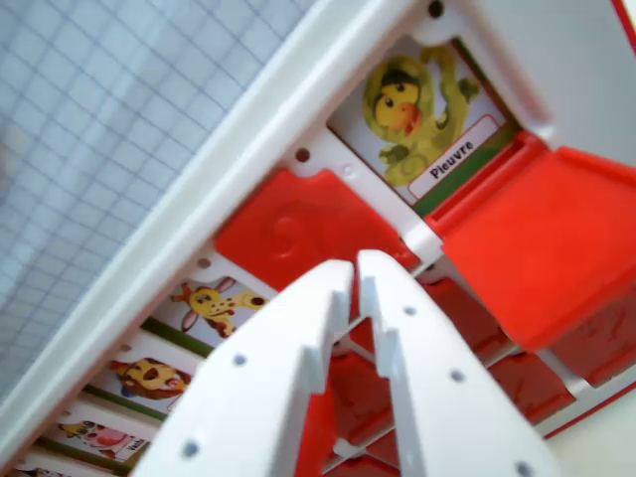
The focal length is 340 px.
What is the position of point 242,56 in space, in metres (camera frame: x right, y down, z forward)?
(-0.012, -0.027, 0.055)

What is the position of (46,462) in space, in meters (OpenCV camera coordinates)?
(-0.081, 0.071, 0.100)

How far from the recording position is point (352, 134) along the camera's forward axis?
66 millimetres

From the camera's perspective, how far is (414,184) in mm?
72

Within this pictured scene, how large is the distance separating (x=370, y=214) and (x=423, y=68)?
2.8cm

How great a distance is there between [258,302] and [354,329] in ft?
0.080

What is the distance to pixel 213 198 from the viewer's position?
6.2 centimetres

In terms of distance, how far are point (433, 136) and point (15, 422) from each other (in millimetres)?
123

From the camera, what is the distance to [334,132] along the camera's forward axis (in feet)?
0.211

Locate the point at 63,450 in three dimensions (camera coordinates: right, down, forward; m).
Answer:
(-0.078, 0.069, 0.103)

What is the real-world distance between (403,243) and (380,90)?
0.101ft

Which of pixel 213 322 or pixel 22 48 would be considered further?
pixel 213 322

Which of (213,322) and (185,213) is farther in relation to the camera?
(213,322)

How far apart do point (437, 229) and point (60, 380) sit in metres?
0.091

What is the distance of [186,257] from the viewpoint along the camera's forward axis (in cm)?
6.7

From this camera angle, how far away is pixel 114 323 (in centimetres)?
7.3

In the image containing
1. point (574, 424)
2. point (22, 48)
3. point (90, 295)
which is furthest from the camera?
point (574, 424)

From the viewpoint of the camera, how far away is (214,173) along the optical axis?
6.2 centimetres

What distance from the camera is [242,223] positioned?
0.217 ft

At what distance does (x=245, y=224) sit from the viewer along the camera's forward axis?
0.066 meters

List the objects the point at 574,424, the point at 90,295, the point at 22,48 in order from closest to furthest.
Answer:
the point at 22,48
the point at 90,295
the point at 574,424

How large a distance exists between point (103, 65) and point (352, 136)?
0.042m
